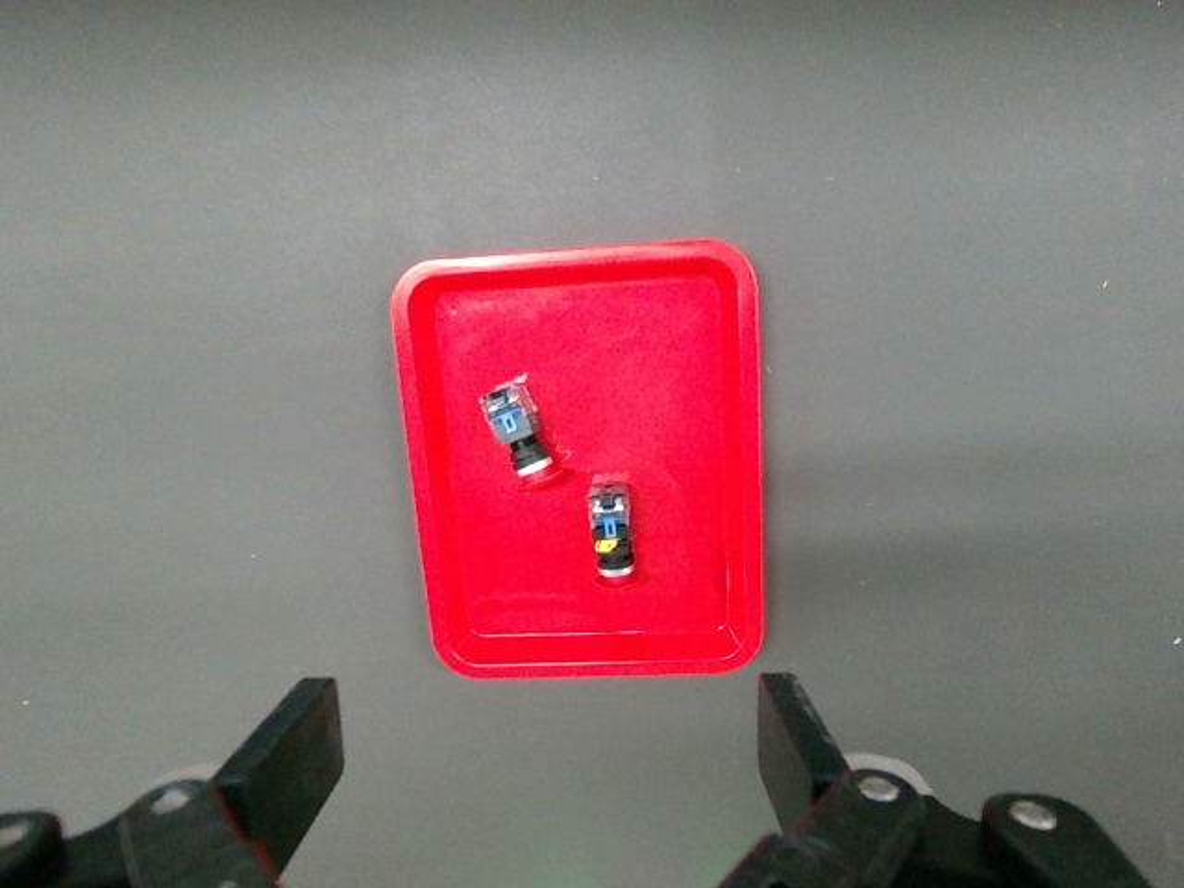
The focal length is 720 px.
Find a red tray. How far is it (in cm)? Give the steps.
Location: (635, 341)
Edge pixels: (571, 251), (594, 674)
Span in pixels = √((594 − 571)² + (674 − 251)²) = 424 px
Physical span ≈ 32.9 cm
Depth = focal length × physical span / span in pixels = 720 × 32.9 / 424 = 55.9 cm
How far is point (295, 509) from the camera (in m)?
0.591
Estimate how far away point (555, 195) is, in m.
0.523
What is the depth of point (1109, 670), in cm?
56.8
